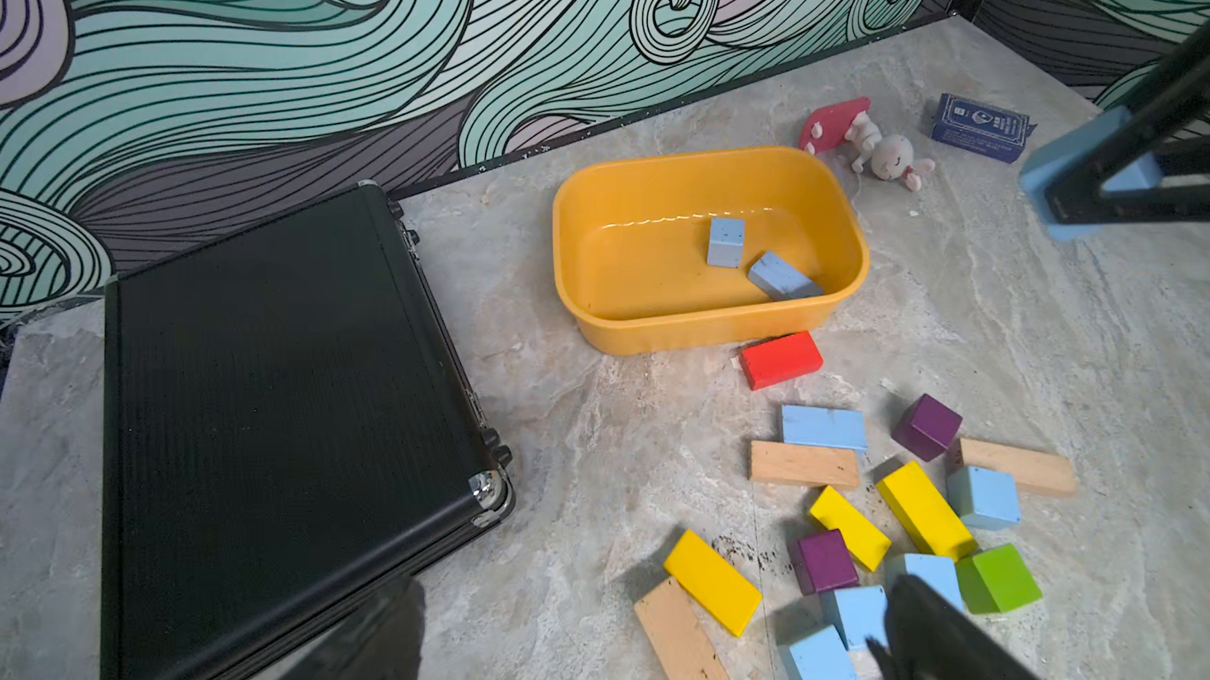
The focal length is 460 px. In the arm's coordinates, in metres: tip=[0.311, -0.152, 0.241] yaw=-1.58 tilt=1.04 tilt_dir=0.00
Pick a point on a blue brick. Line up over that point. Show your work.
Blue brick: pixel (816, 659)
Where the gripper would land: (659, 626)
Error right in the picture ≈ 0.089 m
Error up in the picture ≈ -0.015 m
Picture right, in the arm's axes = (cos(yaw), sin(yaw)) = (cos(-1.58), sin(-1.58)) = (-0.009, -1.000)
Picture up, in the arm's axes = (-sin(yaw), cos(yaw)) = (1.000, -0.009)
Move = error right × picture right + error up × picture up = 0.089 × (-0.009, -1.000) + (-0.015) × (1.000, -0.009) = (-0.016, -0.089) m
New position = tip + move = (0.311, -0.152) + (-0.016, -0.089) = (0.295, -0.241) m
Length of the move = √((-0.016)² + (-0.089)²) = 0.090 m
Lined up before moving (within 0.02 m)? 0.090 ≥ 0.02, so no
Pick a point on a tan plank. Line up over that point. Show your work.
Tan plank: pixel (696, 674)
Where the gripper would land: (659, 626)
Error right in the picture ≈ 0.021 m
Error up in the picture ≈ -0.021 m
Picture right, in the arm's axes = (cos(yaw), sin(yaw)) = (cos(-1.58), sin(-1.58)) = (-0.009, -1.000)
Picture up, in the arm's axes = (-sin(yaw), cos(yaw)) = (1.000, -0.009)
Move = error right × picture right + error up × picture up = 0.021 × (-0.009, -1.000) + (-0.021) × (1.000, -0.009) = (-0.021, -0.021) m
New position = tip + move = (0.311, -0.152) + (-0.021, -0.021) = (0.290, -0.173) m
Length of the move = √((-0.021)² + (-0.021)²) = 0.030 m
Lined up before moving (within 0.02 m)? 0.030 ≥ 0.02, so no
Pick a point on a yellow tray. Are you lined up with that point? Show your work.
Yellow tray: pixel (646, 297)
Where the gripper would land: (659, 626)
Error right in the picture ≈ -0.010 m
Error up in the picture ≈ 0.238 m
Picture right, in the arm's axes = (cos(yaw), sin(yaw)) = (cos(-1.58), sin(-1.58)) = (-0.009, -1.000)
Picture up, in the arm's axes = (-sin(yaw), cos(yaw)) = (1.000, -0.009)
Move = error right × picture right + error up × picture up = -0.010 × (-0.009, -1.000) + 0.238 × (1.000, -0.009) = (0.238, 0.008) m
New position = tip + move = (0.311, -0.152) + (0.238, 0.008) = (0.549, -0.144) m
Length of the move = √(0.238² + 0.008²) = 0.238 m
Lined up (within 0.02 m)? 0.238 ≥ 0.02, so no
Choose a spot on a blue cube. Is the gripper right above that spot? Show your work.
Blue cube: pixel (982, 490)
Where the gripper would land: (659, 626)
Error right in the picture ≈ 0.214 m
Error up in the picture ≈ 0.072 m
Picture right, in the arm's axes = (cos(yaw), sin(yaw)) = (cos(-1.58), sin(-1.58)) = (-0.009, -1.000)
Picture up, in the arm's axes = (-sin(yaw), cos(yaw)) = (1.000, -0.009)
Move = error right × picture right + error up × picture up = 0.214 × (-0.009, -1.000) + 0.072 × (1.000, -0.009) = (0.070, -0.215) m
New position = tip + move = (0.311, -0.152) + (0.070, -0.215) = (0.381, -0.367) m
Length of the move = √(0.070² + (-0.215)²) = 0.226 m
Lined up (within 0.02 m)? 0.226 ≥ 0.02, so no
